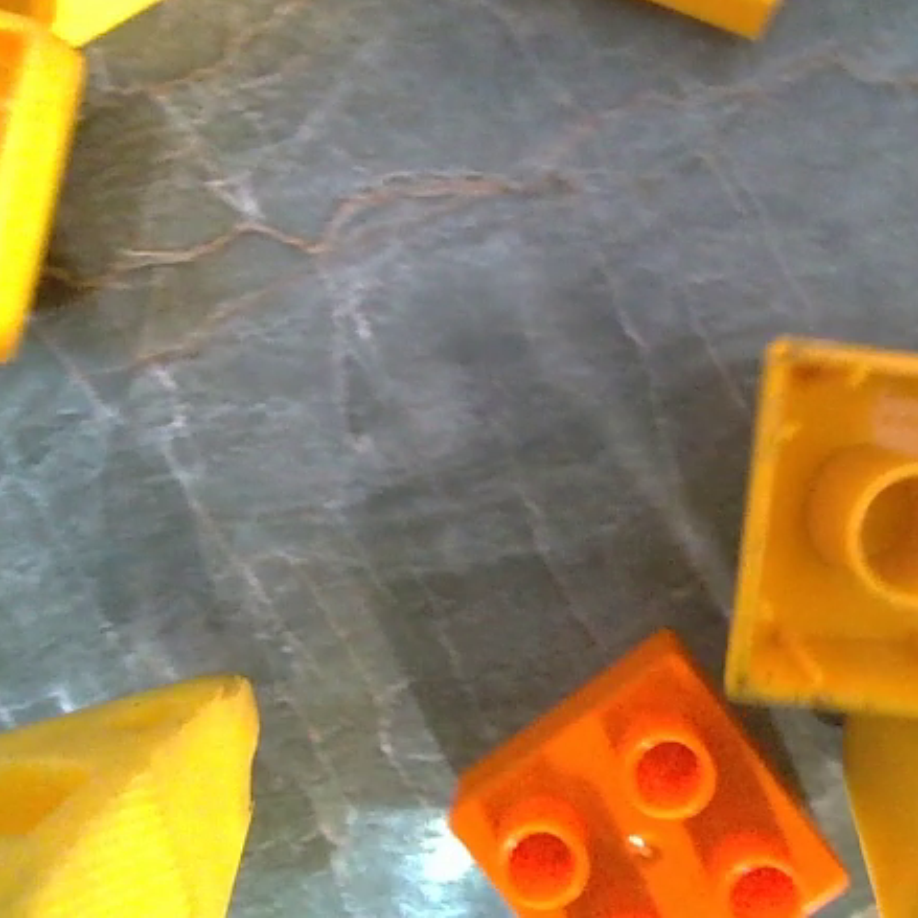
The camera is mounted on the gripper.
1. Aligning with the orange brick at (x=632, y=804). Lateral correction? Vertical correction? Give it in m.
right 0.008 m; down 0.003 m
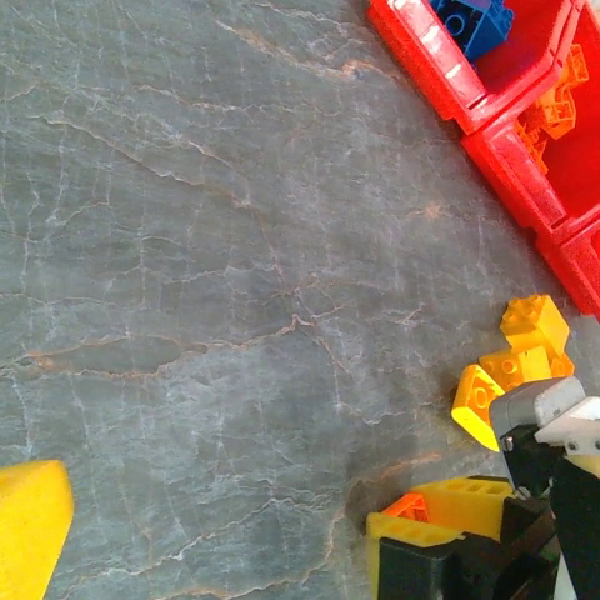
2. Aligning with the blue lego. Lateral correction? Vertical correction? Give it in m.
right 0.115 m; up 0.097 m
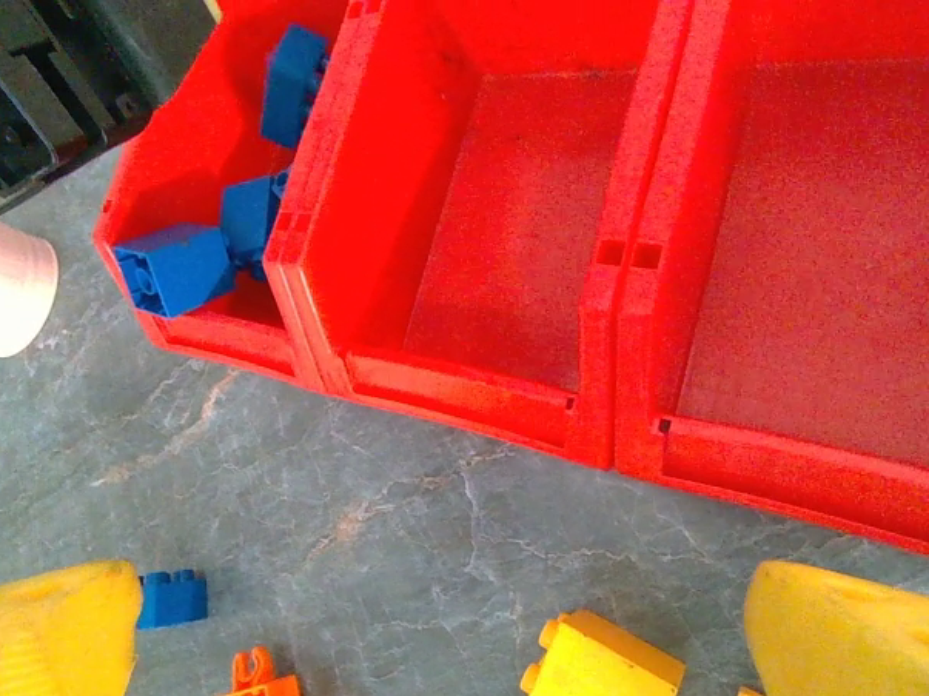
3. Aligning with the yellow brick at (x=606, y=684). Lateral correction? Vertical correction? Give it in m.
right 0.050 m; down 0.096 m
